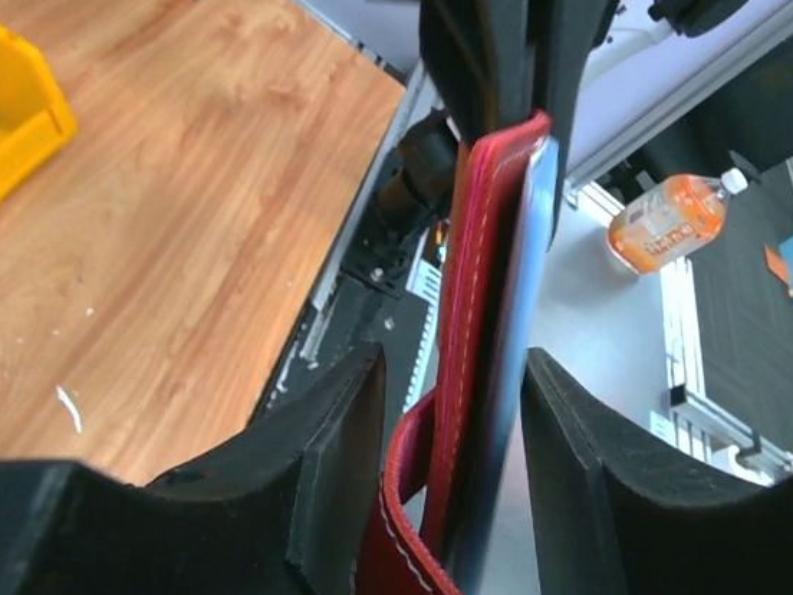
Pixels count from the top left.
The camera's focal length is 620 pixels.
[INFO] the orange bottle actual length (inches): 8.0
